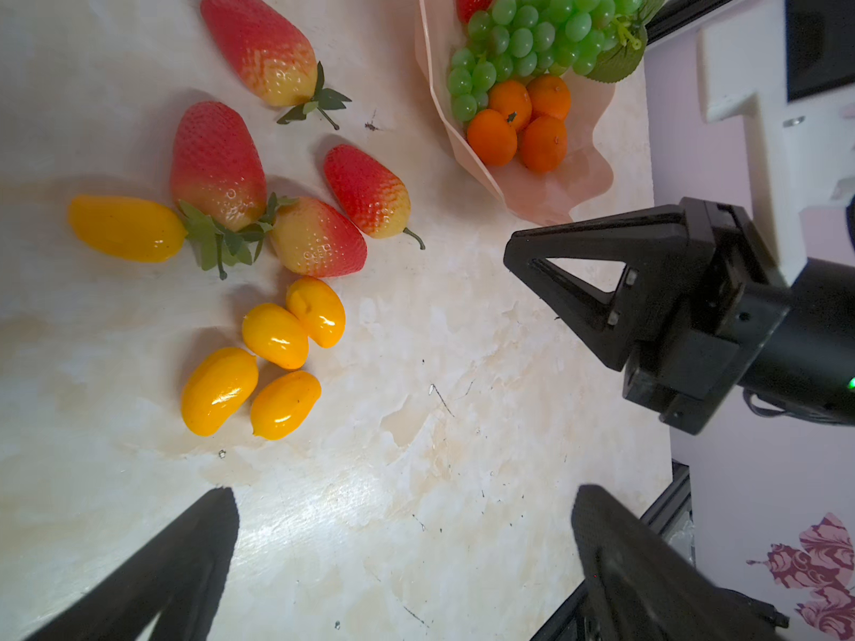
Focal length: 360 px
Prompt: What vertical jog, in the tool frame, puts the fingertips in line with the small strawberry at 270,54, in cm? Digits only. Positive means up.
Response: 11.2

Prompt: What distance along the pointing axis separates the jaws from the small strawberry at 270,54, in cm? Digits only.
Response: 14.3

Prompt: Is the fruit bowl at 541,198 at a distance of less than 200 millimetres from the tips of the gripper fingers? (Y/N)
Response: N

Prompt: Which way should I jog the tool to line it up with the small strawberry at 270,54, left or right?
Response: left

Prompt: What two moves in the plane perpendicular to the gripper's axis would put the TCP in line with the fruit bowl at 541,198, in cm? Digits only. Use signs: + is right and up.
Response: (12.1, 2.8)

